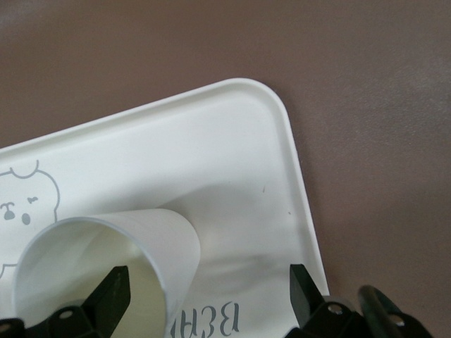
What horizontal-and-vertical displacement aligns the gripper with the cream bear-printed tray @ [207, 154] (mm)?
Left by 3 millimeters, up by 67 millimeters
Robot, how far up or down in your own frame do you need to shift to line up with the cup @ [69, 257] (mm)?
Up by 13 millimeters
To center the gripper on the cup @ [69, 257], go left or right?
Left
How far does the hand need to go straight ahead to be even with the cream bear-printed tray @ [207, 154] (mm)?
35 millimeters
